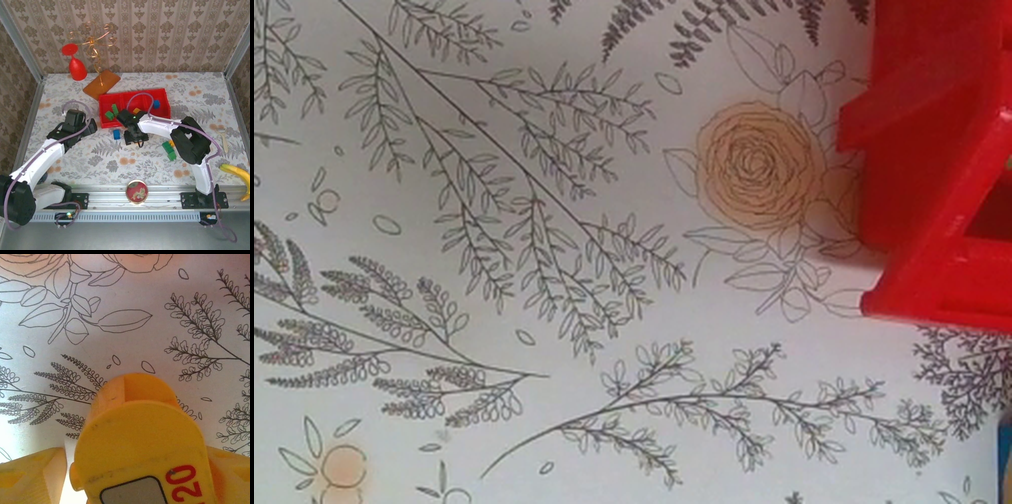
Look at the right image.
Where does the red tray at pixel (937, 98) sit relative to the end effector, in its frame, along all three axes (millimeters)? right: 76; up: 9; forward: 104
